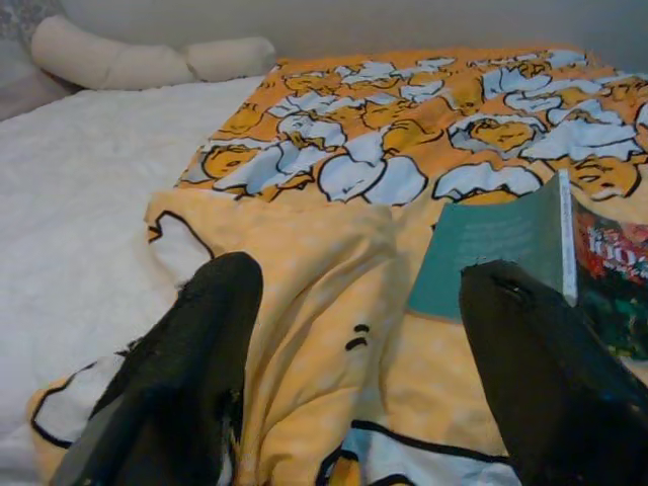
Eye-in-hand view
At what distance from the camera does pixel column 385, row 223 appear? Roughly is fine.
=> 40 centimetres
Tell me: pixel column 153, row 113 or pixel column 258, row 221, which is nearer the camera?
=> pixel column 258, row 221
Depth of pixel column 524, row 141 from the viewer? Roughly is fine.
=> 66 centimetres
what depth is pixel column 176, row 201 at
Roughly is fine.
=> 47 centimetres
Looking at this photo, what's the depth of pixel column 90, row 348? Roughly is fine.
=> 40 centimetres
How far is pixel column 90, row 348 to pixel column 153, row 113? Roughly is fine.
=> 81 centimetres
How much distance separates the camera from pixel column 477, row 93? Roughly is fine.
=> 87 centimetres
